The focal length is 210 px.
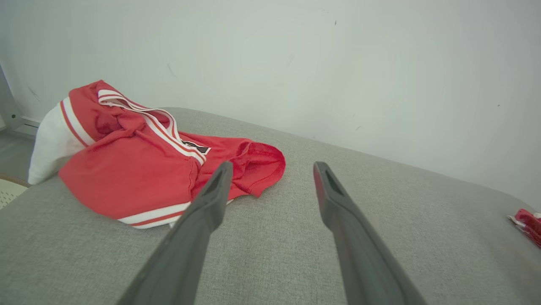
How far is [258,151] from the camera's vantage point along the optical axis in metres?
0.29

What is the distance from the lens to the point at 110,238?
0.19m

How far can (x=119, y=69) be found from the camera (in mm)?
566

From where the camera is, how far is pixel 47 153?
219mm

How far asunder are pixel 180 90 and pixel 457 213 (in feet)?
2.26

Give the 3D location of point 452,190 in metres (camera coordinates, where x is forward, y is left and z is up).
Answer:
(0.424, -0.390, -0.095)

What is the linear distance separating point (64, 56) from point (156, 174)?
63.7 cm

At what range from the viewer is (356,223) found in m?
0.07

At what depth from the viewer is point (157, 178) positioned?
21.2cm

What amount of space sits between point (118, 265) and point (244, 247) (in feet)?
0.36

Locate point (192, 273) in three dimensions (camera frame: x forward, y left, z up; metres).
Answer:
(0.063, 0.024, -0.040)

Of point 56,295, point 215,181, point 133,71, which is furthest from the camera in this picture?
point 133,71

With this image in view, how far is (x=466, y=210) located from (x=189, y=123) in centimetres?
54.1

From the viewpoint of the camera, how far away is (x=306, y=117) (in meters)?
0.61

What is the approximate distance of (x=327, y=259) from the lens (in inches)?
8.45

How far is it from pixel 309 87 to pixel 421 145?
1.372 feet

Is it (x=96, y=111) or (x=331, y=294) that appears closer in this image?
(x=331, y=294)

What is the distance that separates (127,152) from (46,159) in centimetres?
10.0

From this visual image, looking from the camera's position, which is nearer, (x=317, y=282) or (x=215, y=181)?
(x=215, y=181)

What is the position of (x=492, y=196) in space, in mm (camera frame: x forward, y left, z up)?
(466, -536, -121)

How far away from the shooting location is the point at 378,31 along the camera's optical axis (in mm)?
493

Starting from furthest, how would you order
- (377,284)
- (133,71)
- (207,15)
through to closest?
(133,71) → (207,15) → (377,284)

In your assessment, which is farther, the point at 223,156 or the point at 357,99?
the point at 357,99
